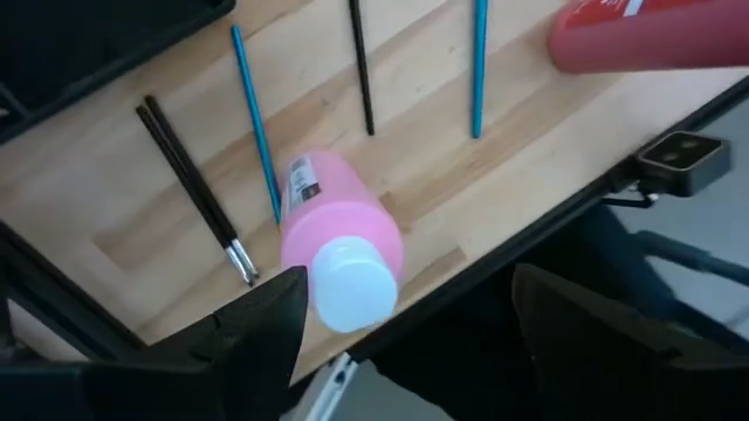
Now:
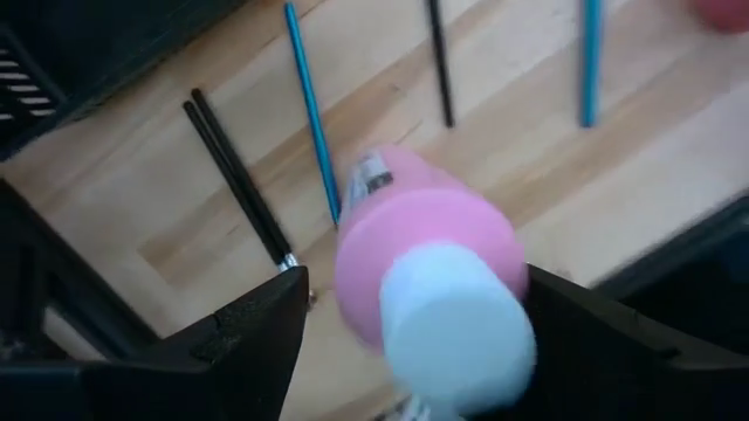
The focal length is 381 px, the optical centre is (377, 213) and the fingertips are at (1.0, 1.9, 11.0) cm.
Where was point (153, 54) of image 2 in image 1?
[121, 74]
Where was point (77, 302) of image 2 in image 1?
[29, 285]
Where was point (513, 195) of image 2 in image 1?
[420, 189]
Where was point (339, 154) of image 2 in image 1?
[279, 155]
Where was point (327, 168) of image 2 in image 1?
[268, 167]
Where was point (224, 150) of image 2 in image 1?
[175, 150]
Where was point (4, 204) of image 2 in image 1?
out of view
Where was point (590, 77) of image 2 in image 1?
[476, 99]
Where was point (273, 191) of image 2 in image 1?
[221, 186]
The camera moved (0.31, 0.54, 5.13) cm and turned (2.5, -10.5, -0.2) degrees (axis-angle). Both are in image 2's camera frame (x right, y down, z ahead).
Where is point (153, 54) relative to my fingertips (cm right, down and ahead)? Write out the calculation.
In image 1: (121, 74)
Lens distortion: small
With the camera's turn undone = (121, 74) rotated by (-2.5, 10.5, 0.2) degrees = (215, 104)
Shift in x = 215 − 153 = 62 px
Pixels from centre = 215 − 377 = -162 px
Depth = (focal length × move right − pixels from centre × move ahead) / shift = (381 × 0.31 − (-162) × 5.13) / 62 = (118.11 − (-831.06)) / 62 = 949.17 / 62 = 15.3 cm
Right of the camera ≈ -9.1 cm
Down from the camera ≈ -6.5 cm
Offset = (right, down, depth) − fingertips = (-9.1, -6.5, 15.3) − (1.0, 1.9, 11.0) = (-10.1, -8.4, 4.3) cm
Is that point where the fingertips would close? no
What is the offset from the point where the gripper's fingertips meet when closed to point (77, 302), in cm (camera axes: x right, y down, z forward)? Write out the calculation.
In image 1: (29, 285)
Lens distortion: small
With the camera's turn undone = (29, 285) rotated by (-2.5, 10.5, 0.2) degrees = (137, 291)
Shift in x = 137 − 77 = 60 px
Pixels from centre = 137 − 377 = -240 px
Depth = (focal length × move right − pixels from centre × move ahead) / shift = (381 × 0.31 − (-240) × 5.13) / 60 = (118.11 − (-1231.2)) / 60 = 1349.31 / 60 = 22.5 cm
Right of the camera ≈ -18.0 cm
Down from the camera ≈ 5.3 cm
Offset = (right, down, depth) − fingertips = (-18.0, 5.3, 22.5) − (1.0, 1.9, 11.0) = (-19.0, 3.4, 11.5) cm
Is that point where the fingertips would close? no
